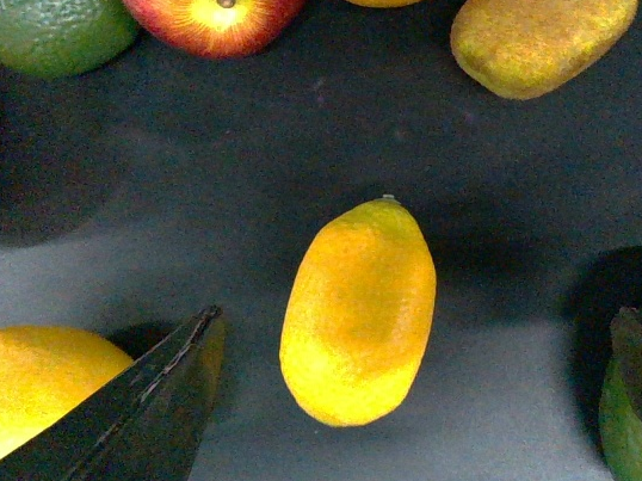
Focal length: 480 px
Question: Does a 90 mm opening suffice to grasp the lemon across its width? Write 1 for yes and 0 for no.
Answer: 1

Question: Determine the length of the lemon. No need to be exact.
Answer: 85 mm or so.

Question: Straight-line distance, the lemon at pixel column 359, row 309 to the yellow-brown fruit at pixel column 542, row 8? No need to be exact.
Answer: It comes to 128 mm.

Question: How far into the scene is the yellow-brown fruit, counting from the camera? No need to be exact.
Answer: It's about 174 mm away.

